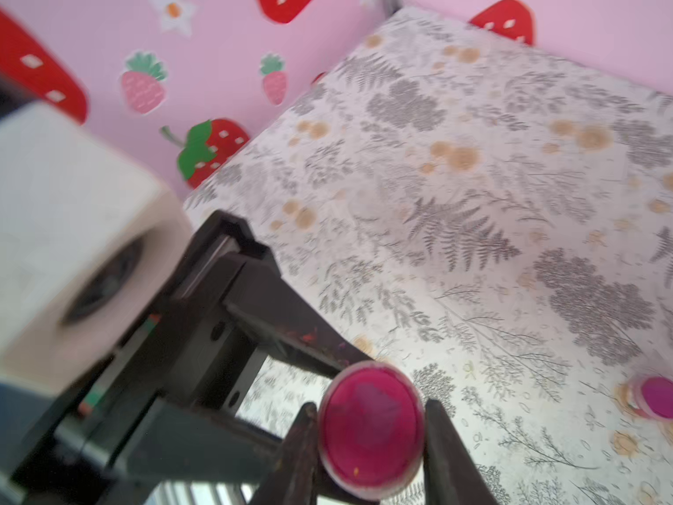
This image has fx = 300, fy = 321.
Q1. whats the distance to the pink jar at (x=660, y=397) from the gripper fingers
A rough figure will do.
A1. 31 cm.

